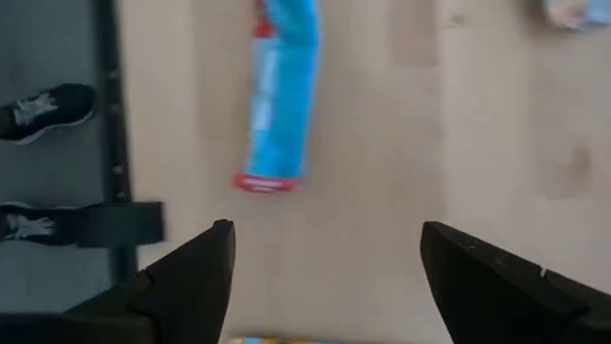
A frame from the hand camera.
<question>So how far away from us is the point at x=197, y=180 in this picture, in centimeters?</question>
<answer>23.0 cm.</answer>
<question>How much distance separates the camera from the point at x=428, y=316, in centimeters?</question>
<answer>22.5 cm.</answer>
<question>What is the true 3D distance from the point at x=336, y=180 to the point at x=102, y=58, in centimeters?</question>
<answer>16.1 cm.</answer>
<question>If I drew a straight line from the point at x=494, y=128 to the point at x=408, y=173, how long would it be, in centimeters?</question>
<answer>5.2 cm.</answer>
